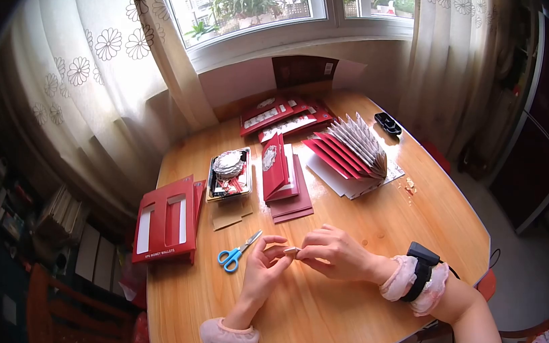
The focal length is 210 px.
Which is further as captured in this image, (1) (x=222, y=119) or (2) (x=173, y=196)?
(1) (x=222, y=119)

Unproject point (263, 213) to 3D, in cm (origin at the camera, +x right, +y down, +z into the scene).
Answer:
(-2.6, 9.7, 47.6)

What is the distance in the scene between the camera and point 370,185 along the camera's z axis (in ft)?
1.51

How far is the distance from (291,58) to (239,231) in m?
0.59

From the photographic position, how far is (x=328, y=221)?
1.401 ft

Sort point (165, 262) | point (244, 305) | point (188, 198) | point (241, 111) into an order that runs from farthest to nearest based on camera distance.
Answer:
point (241, 111)
point (188, 198)
point (165, 262)
point (244, 305)

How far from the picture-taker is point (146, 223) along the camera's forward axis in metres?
0.47

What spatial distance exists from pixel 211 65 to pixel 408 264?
0.83m

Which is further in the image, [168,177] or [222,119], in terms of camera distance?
[222,119]

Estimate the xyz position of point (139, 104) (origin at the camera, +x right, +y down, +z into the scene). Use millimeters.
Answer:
(-496, -252, 614)

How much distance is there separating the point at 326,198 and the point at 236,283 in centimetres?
27.6

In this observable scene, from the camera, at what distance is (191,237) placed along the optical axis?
0.41 meters

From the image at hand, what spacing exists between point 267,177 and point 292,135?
16.2 centimetres

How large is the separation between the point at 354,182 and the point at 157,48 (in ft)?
2.25

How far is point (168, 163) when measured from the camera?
27.63 inches

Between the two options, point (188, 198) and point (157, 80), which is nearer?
point (188, 198)

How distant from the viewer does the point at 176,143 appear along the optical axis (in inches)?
30.05

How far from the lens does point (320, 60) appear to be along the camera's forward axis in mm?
657

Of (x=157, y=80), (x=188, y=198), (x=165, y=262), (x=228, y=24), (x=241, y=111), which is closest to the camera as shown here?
(x=165, y=262)

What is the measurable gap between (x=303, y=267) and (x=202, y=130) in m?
0.67

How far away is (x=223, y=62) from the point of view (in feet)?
2.26

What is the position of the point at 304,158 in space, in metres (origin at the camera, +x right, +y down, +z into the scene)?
(0.081, -0.035, 0.564)

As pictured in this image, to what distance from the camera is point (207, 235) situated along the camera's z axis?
0.47 meters
